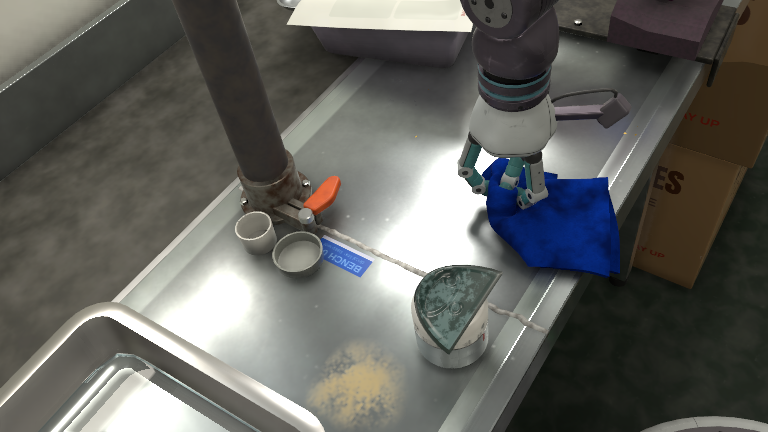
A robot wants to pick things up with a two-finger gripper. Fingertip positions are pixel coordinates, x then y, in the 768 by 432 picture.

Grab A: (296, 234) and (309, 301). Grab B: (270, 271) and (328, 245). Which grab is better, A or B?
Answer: B

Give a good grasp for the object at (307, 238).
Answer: [[265, 270], [333, 245]]

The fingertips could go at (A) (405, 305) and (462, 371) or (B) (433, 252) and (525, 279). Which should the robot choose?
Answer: A

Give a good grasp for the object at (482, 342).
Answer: [[411, 294], [490, 346]]

